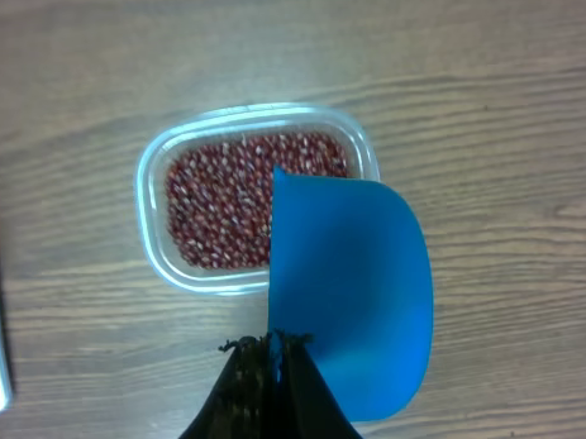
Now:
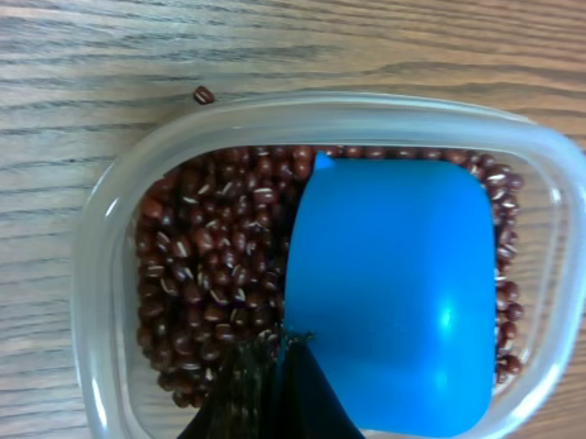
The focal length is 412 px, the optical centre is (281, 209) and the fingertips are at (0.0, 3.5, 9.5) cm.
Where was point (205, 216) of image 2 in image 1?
[193, 176]
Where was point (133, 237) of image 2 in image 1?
[162, 185]
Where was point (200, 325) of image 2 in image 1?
[193, 221]
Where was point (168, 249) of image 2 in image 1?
[179, 191]
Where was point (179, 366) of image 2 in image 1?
[187, 242]
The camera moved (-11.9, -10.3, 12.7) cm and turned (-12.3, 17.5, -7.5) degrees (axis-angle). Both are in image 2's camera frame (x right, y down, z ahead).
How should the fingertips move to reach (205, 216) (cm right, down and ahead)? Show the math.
In image 1: (193, 176)
Lens distortion: small
With the camera's turn undone = (193, 176) rotated by (12.3, -17.5, 7.5) degrees = (52, 51)
Parallax in y = 51 - 216 = -165 px
Pixels from centre = 51 - 209 = -158 px
Depth = (focal length * move down - pixels from centre * move ahead) / parallax = (412 * (-10.3) - (-158) * 12.7) / (-165) = (-4243.6 - (-2006.6)) / (-165) = -2237 / (-165) = 13.6 cm
Right of the camera = (x - centre x) * depth / focal length = (205 - 281) * 13.6 / 412 = -2.5 cm
Down from the camera = (y - centre y) * depth / focal length = (216 - 209) * 13.6 / 412 = 0.2 cm
From the fingertips = (right, down, depth) - fingertips = (-2.5, 0.2, 13.6) - (0.0, 3.5, 9.5) = (-2.5, -3.3, 4.1) cm
Between the fingers? no
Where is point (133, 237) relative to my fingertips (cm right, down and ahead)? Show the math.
In image 1: (162, 185)
Lens distortion: small
With the camera's turn undone = (162, 185) rotated by (12.3, -17.5, 7.5) degrees = (9, 54)
Parallax in y = 54 - 237 = -183 px
Pixels from centre = 54 - 209 = -155 px
Depth = (focal length * move down - pixels from centre * move ahead) / parallax = (412 * (-10.3) - (-155) * 12.7) / (-183) = (-4243.6 - (-1968.5)) / (-183) = -2275.1 / (-183) = 12.4 cm
Right of the camera = (x - centre x) * depth / focal length = (133 - 281) * 12.4 / 412 = -4.5 cm
Down from the camera = (y - centre y) * depth / focal length = (237 - 209) * 12.4 / 412 = 0.8 cm
From the fingertips = (right, down, depth) - fingertips = (-4.5, 0.8, 12.4) - (0.0, 3.5, 9.5) = (-4.5, -2.7, 2.9) cm
Between the fingers? no
